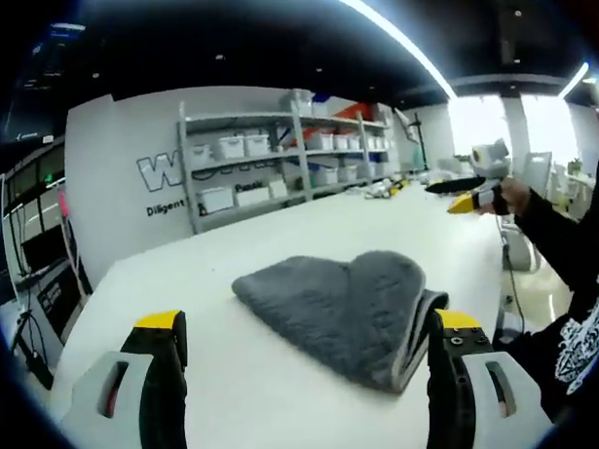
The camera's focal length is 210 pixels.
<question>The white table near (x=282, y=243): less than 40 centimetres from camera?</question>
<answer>No.</answer>
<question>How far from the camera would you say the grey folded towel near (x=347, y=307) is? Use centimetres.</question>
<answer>24.5</answer>
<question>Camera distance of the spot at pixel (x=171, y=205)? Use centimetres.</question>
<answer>231.0</answer>
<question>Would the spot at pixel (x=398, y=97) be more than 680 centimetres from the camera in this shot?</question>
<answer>No.</answer>
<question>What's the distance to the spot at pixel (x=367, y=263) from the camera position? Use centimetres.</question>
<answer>28.2</answer>
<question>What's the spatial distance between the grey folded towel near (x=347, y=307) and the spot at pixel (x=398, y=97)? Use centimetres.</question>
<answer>574.5</answer>
